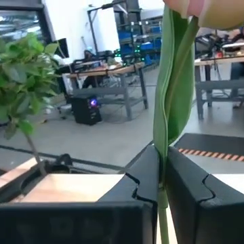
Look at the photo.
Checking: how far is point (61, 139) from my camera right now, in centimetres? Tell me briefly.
Seen from the camera, point (61, 139) lies at a depth of 333.2 centimetres.
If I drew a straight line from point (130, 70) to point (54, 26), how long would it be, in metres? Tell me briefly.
The distance separating point (130, 70) and point (54, 26) is roughly 1.866 metres.
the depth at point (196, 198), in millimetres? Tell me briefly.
The camera sees point (196, 198) at a depth of 61 millimetres.
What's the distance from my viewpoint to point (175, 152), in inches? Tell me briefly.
Point (175, 152) sits 3.8 inches from the camera.
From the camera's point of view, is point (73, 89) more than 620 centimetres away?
No
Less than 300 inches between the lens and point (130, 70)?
Yes
